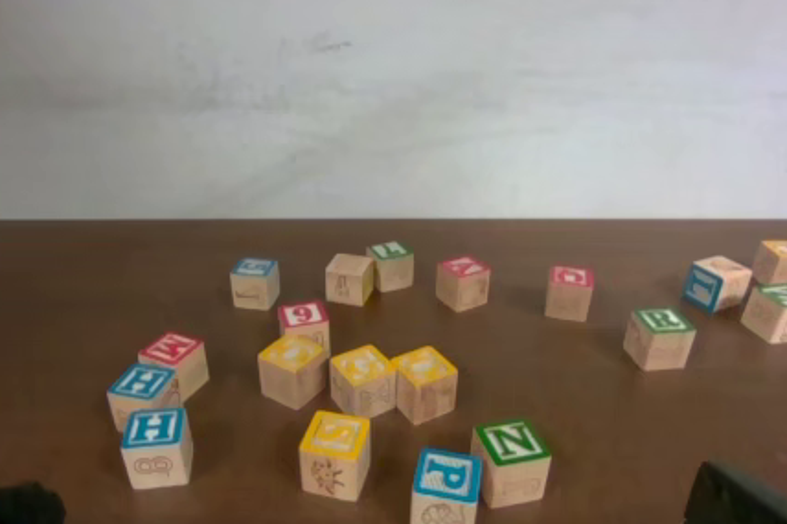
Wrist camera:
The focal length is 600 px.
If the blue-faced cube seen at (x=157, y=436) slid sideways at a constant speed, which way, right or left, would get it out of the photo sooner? Left.
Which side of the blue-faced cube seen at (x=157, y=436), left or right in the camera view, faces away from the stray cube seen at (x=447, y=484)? Left.
